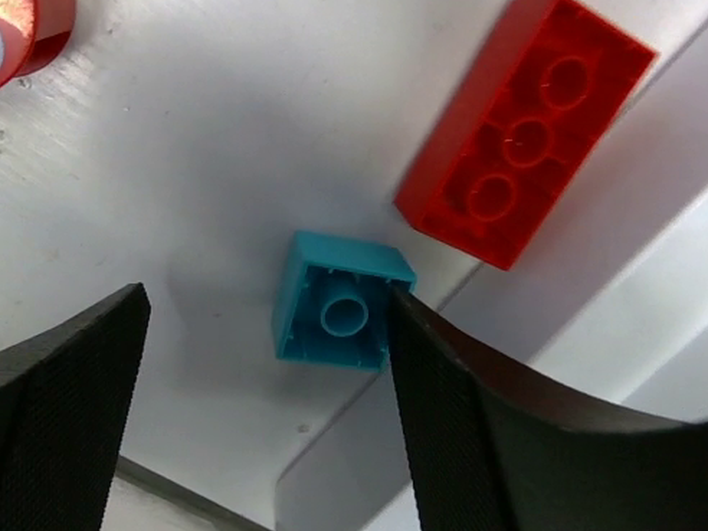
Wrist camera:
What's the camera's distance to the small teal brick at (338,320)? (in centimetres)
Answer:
Approx. 15.6 cm.
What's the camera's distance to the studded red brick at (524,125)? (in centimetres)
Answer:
Approx. 13.7 cm.
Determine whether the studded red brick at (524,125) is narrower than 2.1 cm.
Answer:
No.
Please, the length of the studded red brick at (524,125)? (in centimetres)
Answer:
Approx. 6.2 cm.
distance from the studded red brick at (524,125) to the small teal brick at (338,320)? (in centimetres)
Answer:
Approx. 6.9 cm.
